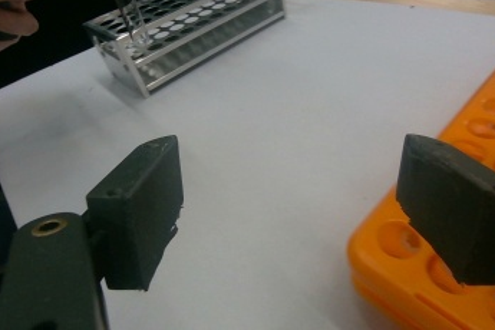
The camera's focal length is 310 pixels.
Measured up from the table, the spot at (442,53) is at zero centimetres.
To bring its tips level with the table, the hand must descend nine centimetres.
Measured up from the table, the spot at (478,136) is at five centimetres.
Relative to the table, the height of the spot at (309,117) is zero centimetres.
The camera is eighteen centimetres above the table.
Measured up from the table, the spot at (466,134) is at five centimetres.
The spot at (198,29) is four centimetres above the table.
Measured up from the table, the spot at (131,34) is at seven centimetres.
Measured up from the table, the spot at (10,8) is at twelve centimetres.
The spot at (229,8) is five centimetres above the table.
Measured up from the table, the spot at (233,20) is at three centimetres.
